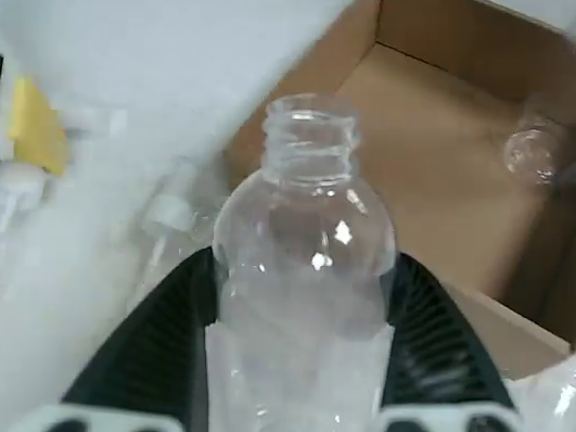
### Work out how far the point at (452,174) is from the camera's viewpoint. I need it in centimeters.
28.2 centimeters

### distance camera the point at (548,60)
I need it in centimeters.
25.8 centimeters

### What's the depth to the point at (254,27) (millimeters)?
349 millimeters

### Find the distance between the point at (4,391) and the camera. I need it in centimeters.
22.3 centimeters

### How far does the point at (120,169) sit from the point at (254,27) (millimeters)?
143 millimeters

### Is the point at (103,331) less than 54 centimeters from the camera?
Yes

